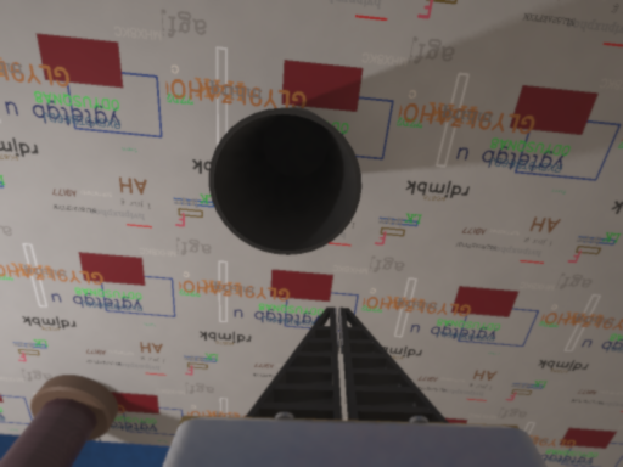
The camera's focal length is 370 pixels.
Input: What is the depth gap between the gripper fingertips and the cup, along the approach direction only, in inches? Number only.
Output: 6.3
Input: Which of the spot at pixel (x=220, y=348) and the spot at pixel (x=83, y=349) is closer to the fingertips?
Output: spot at pixel (x=220, y=348)
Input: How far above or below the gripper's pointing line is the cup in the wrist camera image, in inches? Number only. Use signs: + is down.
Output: -0.4
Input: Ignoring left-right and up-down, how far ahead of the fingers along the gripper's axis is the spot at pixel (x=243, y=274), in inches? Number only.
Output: 7.0
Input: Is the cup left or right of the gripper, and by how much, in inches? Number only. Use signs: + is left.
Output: +1.4
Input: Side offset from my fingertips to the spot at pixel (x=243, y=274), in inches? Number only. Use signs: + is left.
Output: +3.2
